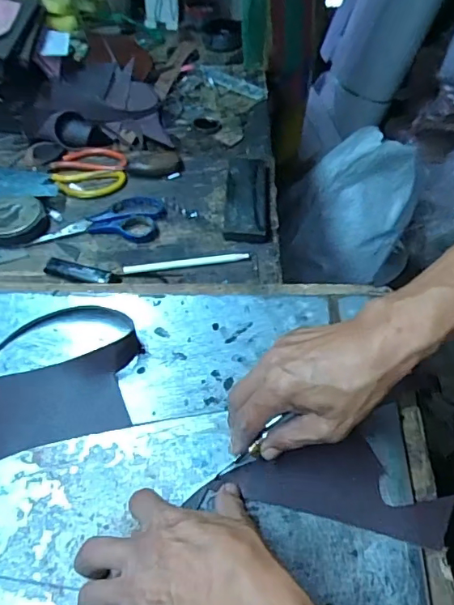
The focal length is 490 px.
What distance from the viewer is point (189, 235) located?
1.959 ft

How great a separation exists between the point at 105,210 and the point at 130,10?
0.611 metres

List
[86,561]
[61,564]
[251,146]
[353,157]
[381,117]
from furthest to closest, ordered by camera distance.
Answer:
[381,117], [353,157], [251,146], [61,564], [86,561]

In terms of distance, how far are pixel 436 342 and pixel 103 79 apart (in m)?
0.671

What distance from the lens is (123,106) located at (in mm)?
768

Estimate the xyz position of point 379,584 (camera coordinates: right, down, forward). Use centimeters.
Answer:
(10.9, 20.0, 35.1)

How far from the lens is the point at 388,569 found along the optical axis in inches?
13.99

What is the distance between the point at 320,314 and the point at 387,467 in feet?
0.500

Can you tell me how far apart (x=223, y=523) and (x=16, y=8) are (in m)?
0.735

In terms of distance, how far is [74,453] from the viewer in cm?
40.9

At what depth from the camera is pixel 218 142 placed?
74.2cm

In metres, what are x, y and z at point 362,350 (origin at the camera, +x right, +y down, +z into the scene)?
(0.092, 0.032, 0.335)

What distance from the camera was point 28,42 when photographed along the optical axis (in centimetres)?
71.1

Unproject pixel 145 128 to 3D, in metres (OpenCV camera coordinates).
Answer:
(-0.124, -0.263, 0.746)

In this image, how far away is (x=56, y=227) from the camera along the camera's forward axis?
61.1 centimetres

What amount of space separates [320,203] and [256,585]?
3.321ft

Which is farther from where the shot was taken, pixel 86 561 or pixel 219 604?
pixel 86 561

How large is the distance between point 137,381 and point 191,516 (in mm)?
167

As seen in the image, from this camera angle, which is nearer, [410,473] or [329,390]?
[329,390]

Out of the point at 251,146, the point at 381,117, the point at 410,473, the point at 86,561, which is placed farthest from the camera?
the point at 381,117

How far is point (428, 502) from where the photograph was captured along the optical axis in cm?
38.1

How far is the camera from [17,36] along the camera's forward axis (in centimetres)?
69.3

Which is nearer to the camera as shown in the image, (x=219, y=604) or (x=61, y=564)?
(x=219, y=604)
